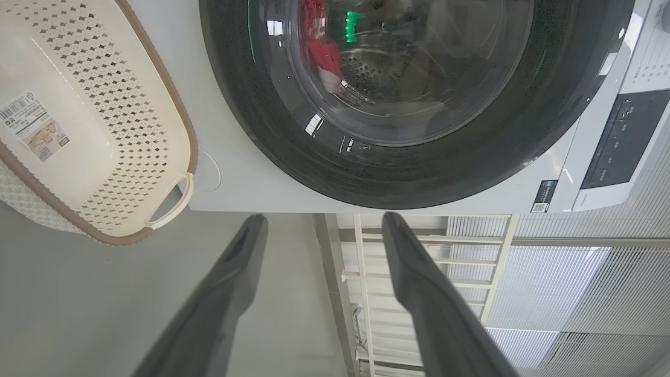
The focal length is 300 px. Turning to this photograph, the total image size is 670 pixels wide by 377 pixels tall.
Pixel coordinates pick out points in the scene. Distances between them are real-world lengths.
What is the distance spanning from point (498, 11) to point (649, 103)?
0.25 metres

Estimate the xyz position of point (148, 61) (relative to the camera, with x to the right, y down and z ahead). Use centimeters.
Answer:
(-25.1, -17.2, 37.3)

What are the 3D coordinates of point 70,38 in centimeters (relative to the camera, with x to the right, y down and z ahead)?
(-33.9, -19.3, 34.0)

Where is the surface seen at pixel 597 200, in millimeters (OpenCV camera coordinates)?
(425, 20, 473)

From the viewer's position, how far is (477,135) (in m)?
0.39

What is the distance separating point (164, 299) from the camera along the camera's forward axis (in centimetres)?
58.1

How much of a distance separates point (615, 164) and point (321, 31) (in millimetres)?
481

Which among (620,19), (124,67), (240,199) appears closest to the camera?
(620,19)

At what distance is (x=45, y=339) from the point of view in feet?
1.18

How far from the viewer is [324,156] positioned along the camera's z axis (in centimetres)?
43.7

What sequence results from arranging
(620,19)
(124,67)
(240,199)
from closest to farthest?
(620,19), (124,67), (240,199)

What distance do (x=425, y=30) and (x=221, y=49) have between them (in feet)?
0.91

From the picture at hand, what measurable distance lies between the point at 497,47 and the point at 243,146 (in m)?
0.39

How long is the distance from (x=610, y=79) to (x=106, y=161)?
0.72 meters

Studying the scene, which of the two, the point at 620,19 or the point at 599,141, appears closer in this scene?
the point at 620,19

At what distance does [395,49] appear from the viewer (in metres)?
0.43

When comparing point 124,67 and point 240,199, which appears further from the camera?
point 240,199

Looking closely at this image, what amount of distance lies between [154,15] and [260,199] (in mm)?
329

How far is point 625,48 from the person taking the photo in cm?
33.4

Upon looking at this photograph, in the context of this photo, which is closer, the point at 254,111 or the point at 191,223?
the point at 254,111

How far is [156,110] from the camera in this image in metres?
0.42

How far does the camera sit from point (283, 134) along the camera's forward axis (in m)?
0.42

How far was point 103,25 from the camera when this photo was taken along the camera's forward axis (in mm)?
332
